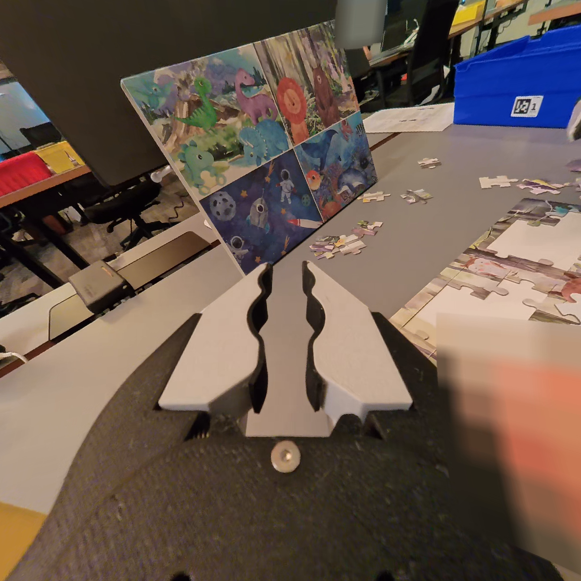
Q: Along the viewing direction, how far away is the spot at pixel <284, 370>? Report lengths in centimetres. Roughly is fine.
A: 21 centimetres
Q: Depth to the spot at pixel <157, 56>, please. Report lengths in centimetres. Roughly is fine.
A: 25 centimetres
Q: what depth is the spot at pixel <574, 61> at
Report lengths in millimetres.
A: 352 millimetres
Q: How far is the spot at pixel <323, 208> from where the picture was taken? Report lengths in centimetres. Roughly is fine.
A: 37 centimetres
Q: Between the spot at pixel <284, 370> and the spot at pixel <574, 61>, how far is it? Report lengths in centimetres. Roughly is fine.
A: 59 centimetres
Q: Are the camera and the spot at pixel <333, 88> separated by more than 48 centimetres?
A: No
